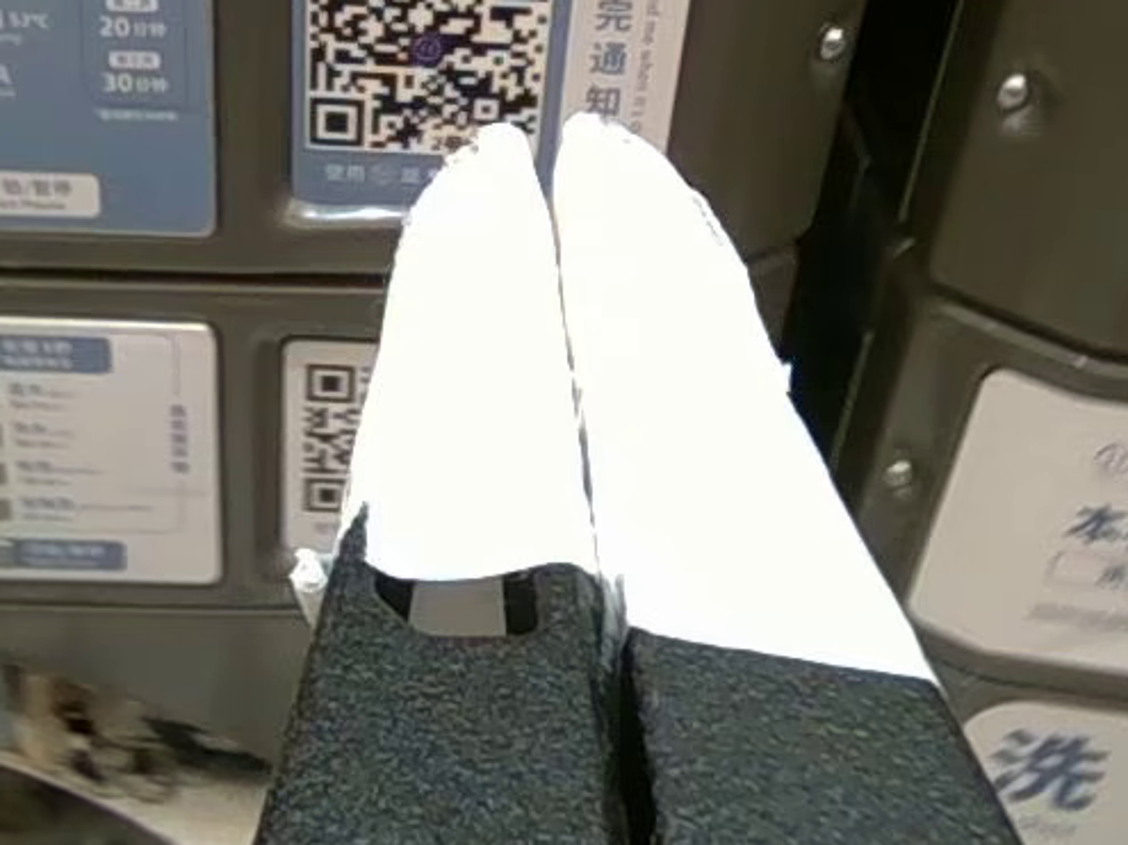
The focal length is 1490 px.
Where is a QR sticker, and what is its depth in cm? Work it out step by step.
Location: (424, 3)
Edges: (305, 39), (549, 51)
Apparent size = √((549 − 305)² + (51 − 39)²) = 244 px
Physical size ≈ 6.2 cm
Distance from the camera = focal length × physical size / apparent size = 1490 × 6.2 / 244 = 37.9 cm
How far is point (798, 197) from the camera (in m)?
0.427
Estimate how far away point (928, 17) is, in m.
0.417
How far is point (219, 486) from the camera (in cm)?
45.6
